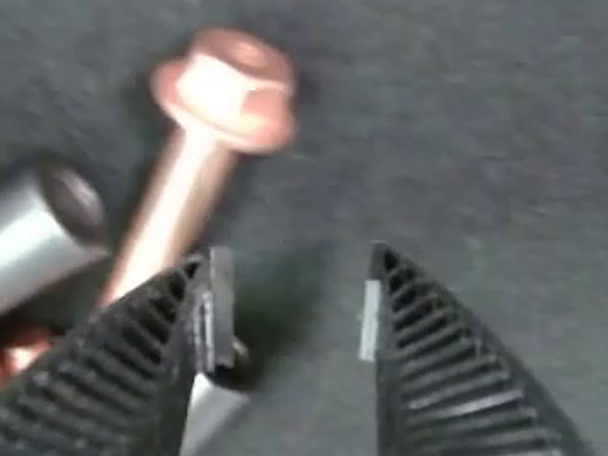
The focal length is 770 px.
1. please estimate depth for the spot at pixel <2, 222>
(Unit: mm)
About 146 millimeters
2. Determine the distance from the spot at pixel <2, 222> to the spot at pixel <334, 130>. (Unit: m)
About 0.065 meters
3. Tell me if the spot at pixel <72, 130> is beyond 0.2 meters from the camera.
No
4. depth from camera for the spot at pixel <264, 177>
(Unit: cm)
About 15.2 centimeters
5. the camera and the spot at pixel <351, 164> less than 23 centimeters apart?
Yes
